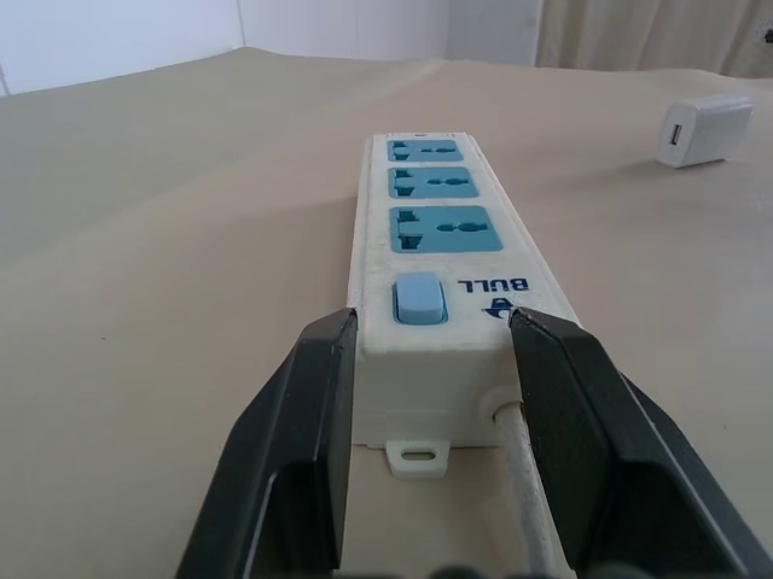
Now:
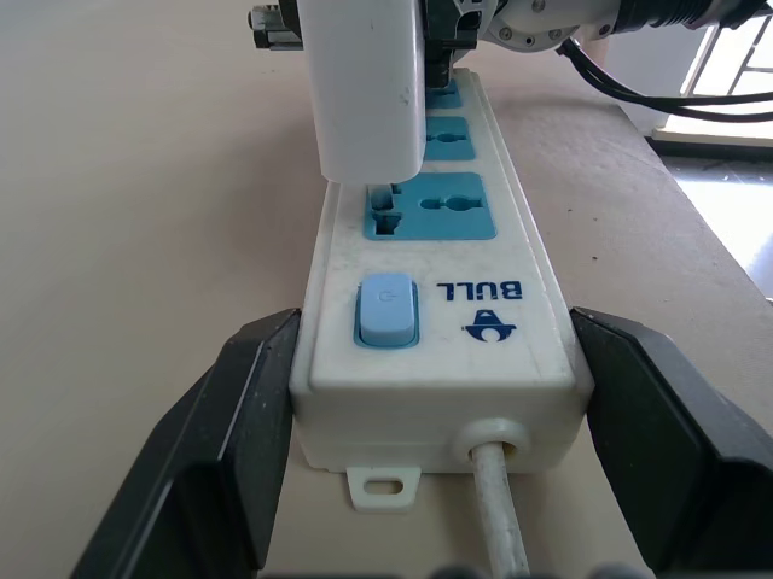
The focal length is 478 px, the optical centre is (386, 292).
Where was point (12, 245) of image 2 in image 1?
[327, 259]
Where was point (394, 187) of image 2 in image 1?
moved
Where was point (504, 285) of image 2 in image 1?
moved
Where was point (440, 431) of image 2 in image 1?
moved
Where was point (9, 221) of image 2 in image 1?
[324, 242]
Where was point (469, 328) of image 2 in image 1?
moved
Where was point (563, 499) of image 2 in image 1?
out of view
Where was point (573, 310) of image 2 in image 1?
on the gripper
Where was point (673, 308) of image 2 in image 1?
out of view
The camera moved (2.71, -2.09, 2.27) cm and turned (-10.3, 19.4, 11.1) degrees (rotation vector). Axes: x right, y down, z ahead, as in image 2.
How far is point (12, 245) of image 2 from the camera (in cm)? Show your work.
In image 1: (327, 259)
Lens distortion: too large to triangulate
Estimated depth ~ 15.0 cm
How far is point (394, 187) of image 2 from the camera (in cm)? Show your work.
In image 1: it moved, so can't triangulate
Estimated depth ~ 13.3 cm
